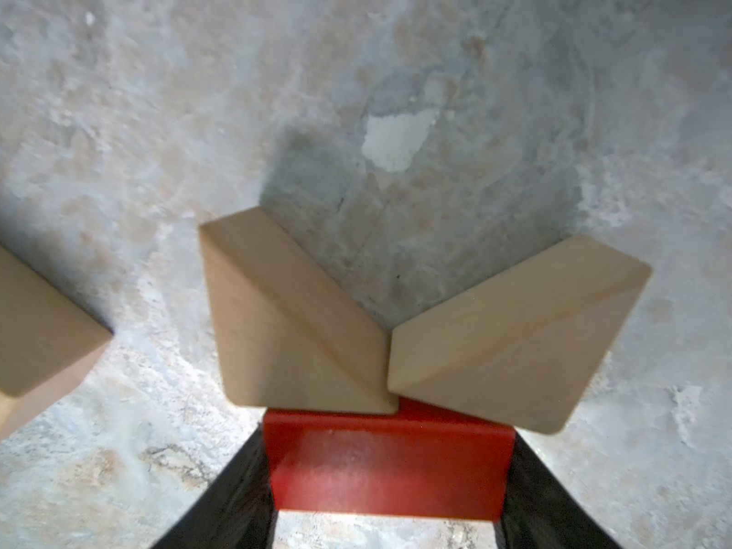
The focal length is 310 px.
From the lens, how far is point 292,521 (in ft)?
0.420

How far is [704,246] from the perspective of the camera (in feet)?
0.269

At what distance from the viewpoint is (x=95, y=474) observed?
128 millimetres

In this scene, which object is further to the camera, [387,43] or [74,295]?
[74,295]

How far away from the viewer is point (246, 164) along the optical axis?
0.087 meters

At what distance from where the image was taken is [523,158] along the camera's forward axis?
0.262 feet

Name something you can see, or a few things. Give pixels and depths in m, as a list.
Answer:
- red block [388, 468]: 0.076 m

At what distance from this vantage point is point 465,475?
2.92 inches

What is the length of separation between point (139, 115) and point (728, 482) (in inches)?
8.74

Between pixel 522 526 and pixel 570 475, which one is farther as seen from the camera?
pixel 570 475

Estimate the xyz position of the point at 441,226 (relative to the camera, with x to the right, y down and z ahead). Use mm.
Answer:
(22, -13, 87)

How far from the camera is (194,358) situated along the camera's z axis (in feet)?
0.354

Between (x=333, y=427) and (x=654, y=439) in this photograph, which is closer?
(x=333, y=427)

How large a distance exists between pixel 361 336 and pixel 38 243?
10.3 cm

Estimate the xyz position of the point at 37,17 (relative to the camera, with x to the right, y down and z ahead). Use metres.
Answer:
(-0.082, -0.060, 0.081)

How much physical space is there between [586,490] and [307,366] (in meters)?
0.118

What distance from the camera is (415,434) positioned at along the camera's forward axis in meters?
0.071

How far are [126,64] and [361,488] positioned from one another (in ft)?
0.386
